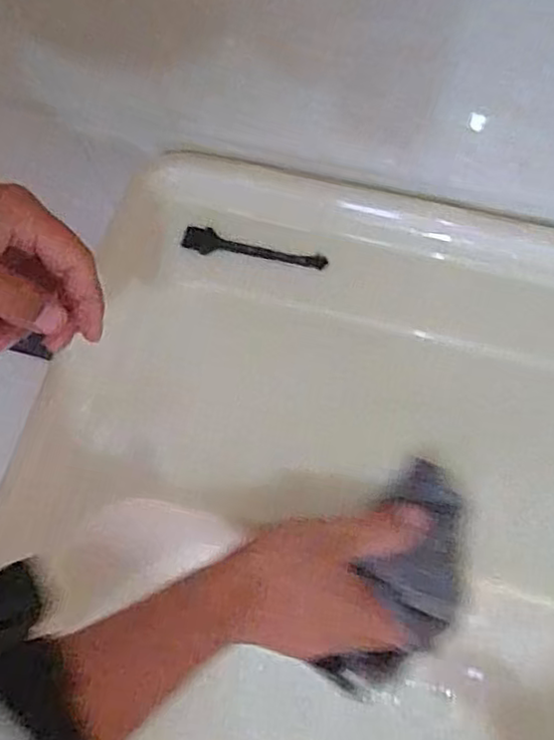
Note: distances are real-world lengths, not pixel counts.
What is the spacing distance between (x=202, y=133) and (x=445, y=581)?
36.3cm

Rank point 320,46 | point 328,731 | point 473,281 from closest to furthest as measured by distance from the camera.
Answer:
point 320,46
point 473,281
point 328,731

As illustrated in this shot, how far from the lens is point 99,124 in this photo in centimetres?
53.4

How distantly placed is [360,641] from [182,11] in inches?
15.94

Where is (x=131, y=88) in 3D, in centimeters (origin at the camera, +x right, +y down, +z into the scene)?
(-10.5, -20.5, 47.5)

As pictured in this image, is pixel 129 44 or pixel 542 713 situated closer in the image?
pixel 129 44

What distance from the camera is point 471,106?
1.297ft

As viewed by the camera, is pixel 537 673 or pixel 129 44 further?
pixel 537 673

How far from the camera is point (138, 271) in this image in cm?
50.7

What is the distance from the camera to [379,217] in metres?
0.50

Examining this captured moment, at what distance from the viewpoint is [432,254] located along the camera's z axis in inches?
19.36

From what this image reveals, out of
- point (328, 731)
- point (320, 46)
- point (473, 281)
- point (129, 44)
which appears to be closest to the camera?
point (320, 46)

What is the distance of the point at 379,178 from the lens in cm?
49.1

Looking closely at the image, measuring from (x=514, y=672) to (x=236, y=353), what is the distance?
0.31m

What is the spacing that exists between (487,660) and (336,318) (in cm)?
28.1

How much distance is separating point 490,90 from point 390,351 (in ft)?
0.62

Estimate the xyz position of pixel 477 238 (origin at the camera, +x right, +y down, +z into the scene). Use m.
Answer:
(0.151, -0.099, 0.487)

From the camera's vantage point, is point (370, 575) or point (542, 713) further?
point (542, 713)

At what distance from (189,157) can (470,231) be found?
8.94 inches

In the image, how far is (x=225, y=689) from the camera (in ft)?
1.89

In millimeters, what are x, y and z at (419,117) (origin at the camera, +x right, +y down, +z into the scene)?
(93, -166, 420)

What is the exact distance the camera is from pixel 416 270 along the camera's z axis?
0.49 meters

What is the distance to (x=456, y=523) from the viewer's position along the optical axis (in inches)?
16.62
